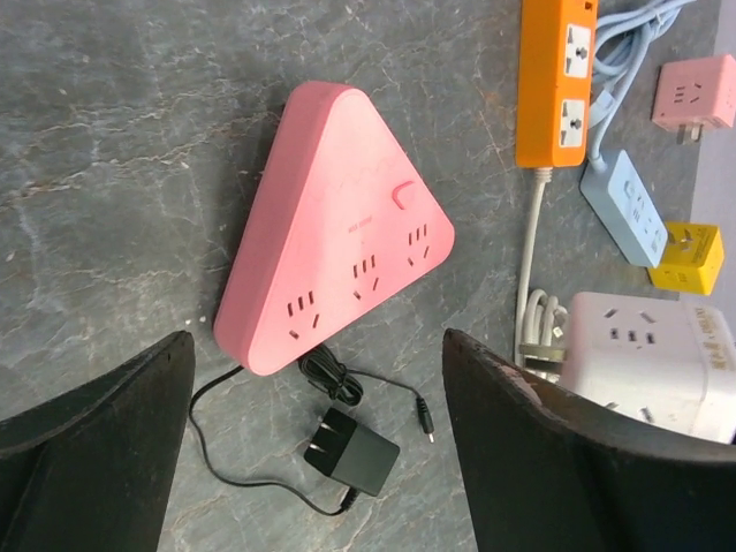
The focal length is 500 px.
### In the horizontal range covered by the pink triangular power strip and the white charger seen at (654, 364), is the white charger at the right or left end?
Right

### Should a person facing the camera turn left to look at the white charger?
Yes

